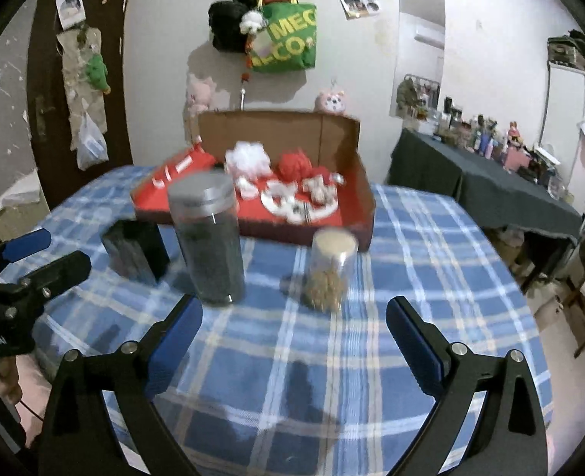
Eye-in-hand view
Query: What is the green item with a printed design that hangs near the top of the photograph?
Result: Bag
Query: How much is the distance from the grey lid located at (201, 188) to the red yarn ball located at (296, 161)? Give it in mm. Leave out the unit.
Result: 299
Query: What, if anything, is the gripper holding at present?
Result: Nothing at all
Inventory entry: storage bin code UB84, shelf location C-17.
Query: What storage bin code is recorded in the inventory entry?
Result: UB84
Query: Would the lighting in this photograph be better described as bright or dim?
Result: Bright
